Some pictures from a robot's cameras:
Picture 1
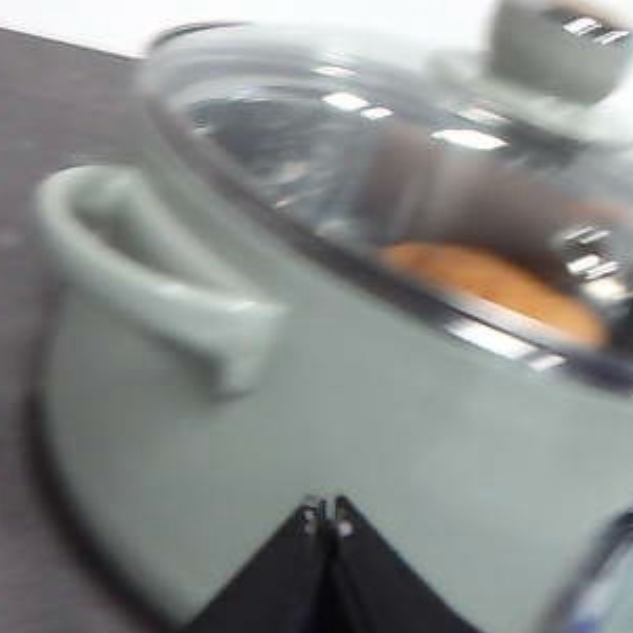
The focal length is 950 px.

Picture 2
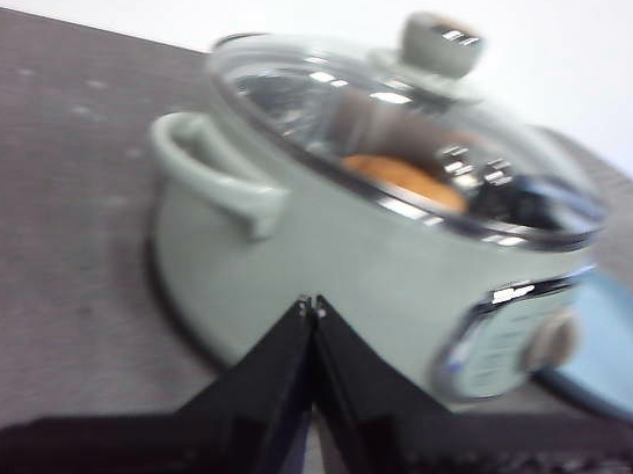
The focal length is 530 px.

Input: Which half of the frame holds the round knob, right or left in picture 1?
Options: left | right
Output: right
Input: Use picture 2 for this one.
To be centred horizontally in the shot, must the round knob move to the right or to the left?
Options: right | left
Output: left
